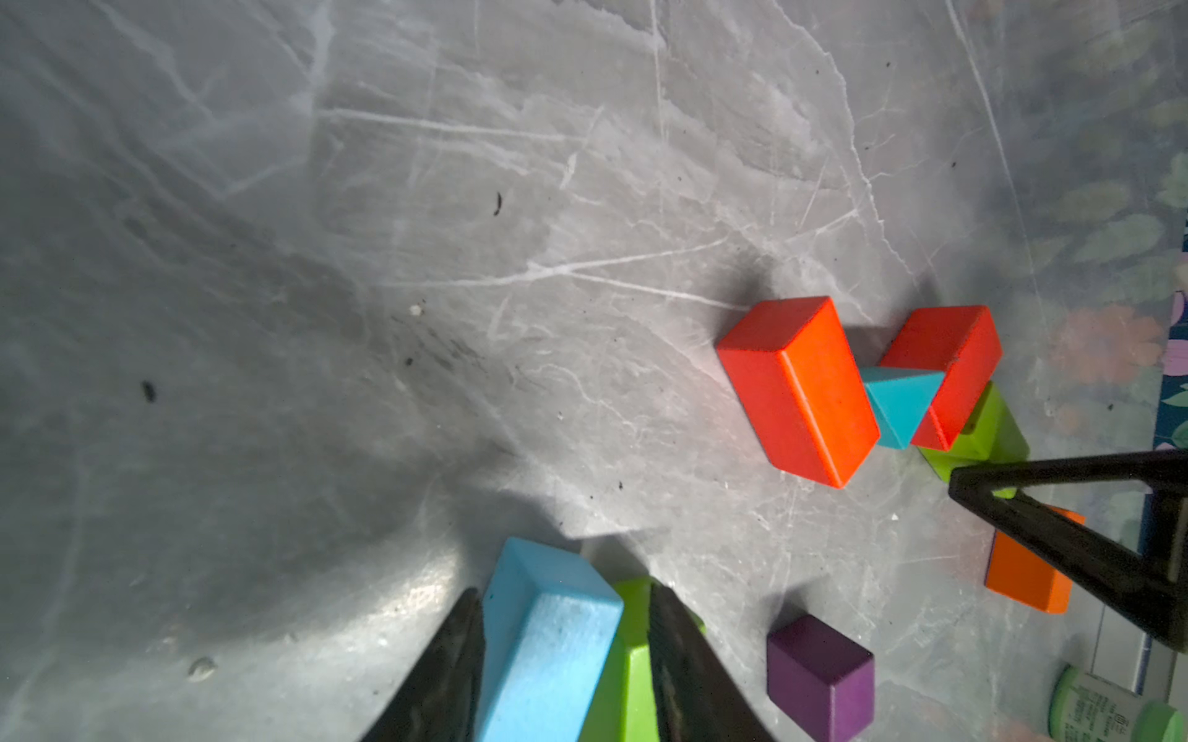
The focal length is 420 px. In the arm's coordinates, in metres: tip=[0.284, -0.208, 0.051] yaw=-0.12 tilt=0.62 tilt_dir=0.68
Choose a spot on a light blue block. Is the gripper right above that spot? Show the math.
Light blue block: pixel (550, 606)
Going straight down, the gripper lands at: (565, 589)
Offset right in the image ≈ -0.005 m
Offset up in the image ≈ -0.003 m
Image right, in the arm's axes = (cos(yaw), sin(yaw)) = (cos(-0.12), sin(-0.12)) = (0.993, -0.120)
Image up, in the arm's axes = (-sin(yaw), cos(yaw)) = (0.120, 0.993)
Move = offset right · image right + offset up · image up = -0.005 · (0.993, -0.120) + (-0.003) · (0.120, 0.993) = (-0.005, -0.002) m
Goal = tip + move = (0.284, -0.208) + (-0.005, -0.002) = (0.279, -0.210) m
Distance to move = √((-0.005)² + (-0.002)²) = 0.005 m
Lined up (within 0.02 m)? 0.005 < 0.02, so yes
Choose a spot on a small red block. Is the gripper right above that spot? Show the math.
Small red block: pixel (946, 338)
Going straight down, the gripper lands at: (565, 589)
Offset right in the image ≈ 0.190 m
Offset up in the image ≈ 0.060 m
Image right, in the arm's axes = (cos(yaw), sin(yaw)) = (cos(-0.12), sin(-0.12)) = (0.993, -0.120)
Image up, in the arm's axes = (-sin(yaw), cos(yaw)) = (0.120, 0.993)
Move = offset right · image right + offset up · image up = 0.190 · (0.993, -0.120) + 0.060 · (0.120, 0.993) = (0.196, 0.037) m
Goal = tip + move = (0.284, -0.208) + (0.196, 0.037) = (0.480, -0.171) m
Distance to move = √(0.196² + 0.037²) = 0.199 m
Lined up (within 0.02 m)? 0.199 ≥ 0.02, so no
